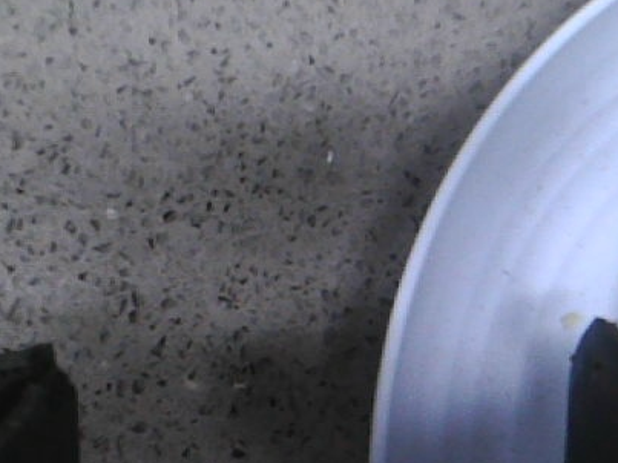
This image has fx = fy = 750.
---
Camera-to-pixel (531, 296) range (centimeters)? About 14.7 cm
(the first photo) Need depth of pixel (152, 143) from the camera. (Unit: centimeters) About 16.2 cm
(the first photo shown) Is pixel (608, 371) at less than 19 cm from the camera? Yes
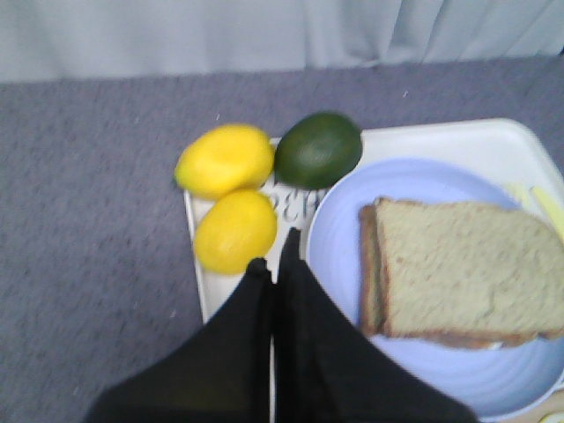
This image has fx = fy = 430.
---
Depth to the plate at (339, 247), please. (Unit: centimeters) About 38.6 cm
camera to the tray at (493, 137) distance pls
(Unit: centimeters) About 47.6 cm
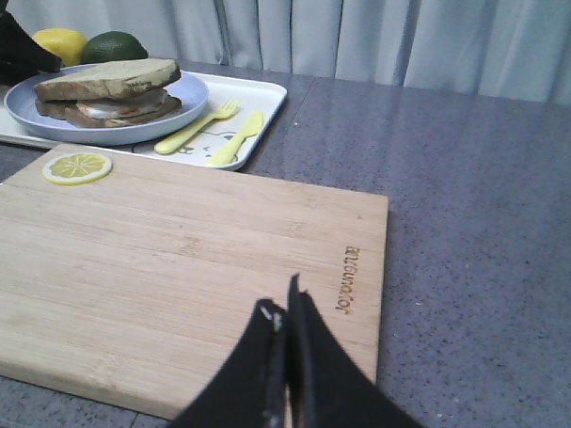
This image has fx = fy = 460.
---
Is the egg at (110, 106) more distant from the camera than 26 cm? Yes
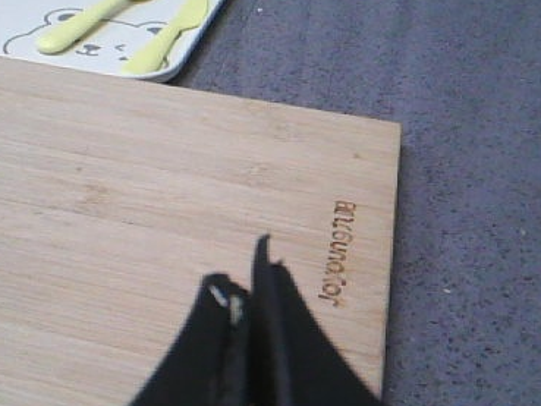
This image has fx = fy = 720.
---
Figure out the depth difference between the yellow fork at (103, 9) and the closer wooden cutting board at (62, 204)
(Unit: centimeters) About 18.9 cm
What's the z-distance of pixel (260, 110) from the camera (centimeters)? About 41.9 cm
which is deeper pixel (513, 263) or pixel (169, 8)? Pixel (169, 8)
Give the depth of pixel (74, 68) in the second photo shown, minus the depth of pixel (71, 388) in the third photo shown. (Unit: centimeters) 17.1 cm
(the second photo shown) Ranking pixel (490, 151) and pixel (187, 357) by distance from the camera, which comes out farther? Pixel (490, 151)
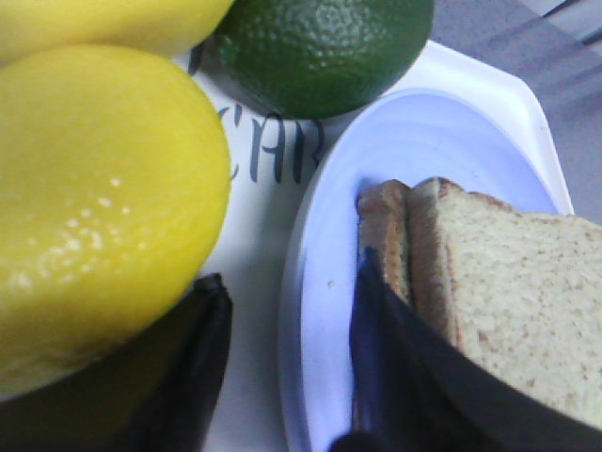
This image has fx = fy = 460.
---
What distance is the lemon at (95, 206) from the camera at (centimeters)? About 8.4 cm
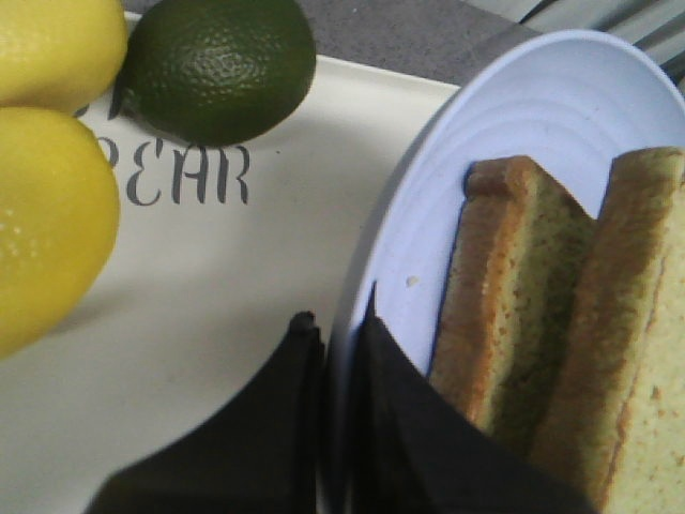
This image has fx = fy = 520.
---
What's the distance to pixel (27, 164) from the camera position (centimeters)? About 15.0 cm
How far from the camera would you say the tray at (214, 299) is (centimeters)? About 22.9 cm
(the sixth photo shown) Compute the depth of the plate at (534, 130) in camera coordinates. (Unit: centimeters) About 19.9 cm
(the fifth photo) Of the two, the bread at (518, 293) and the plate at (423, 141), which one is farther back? The plate
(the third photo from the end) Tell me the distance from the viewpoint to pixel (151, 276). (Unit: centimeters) About 30.7 cm
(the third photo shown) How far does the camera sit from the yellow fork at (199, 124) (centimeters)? About 54.6 cm
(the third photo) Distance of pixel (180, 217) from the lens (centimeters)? About 37.3 cm
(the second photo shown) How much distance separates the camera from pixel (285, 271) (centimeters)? About 11.5 cm
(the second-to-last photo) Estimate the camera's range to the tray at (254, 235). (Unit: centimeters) About 16.7 cm
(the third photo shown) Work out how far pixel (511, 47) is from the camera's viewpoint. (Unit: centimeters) About 66.1 cm
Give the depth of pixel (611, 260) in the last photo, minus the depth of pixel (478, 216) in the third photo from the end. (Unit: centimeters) -23.3 cm
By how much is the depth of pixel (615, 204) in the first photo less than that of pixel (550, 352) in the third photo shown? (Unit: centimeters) 15.4 cm
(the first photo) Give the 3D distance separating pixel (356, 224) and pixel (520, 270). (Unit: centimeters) About 3.5 cm
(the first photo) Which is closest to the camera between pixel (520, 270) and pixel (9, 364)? Pixel (9, 364)
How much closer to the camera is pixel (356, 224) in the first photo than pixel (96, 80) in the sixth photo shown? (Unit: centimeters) 2.6 cm
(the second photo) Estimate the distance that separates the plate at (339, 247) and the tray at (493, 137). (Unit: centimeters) About 22.8 cm
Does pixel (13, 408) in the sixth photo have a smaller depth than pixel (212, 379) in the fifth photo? No
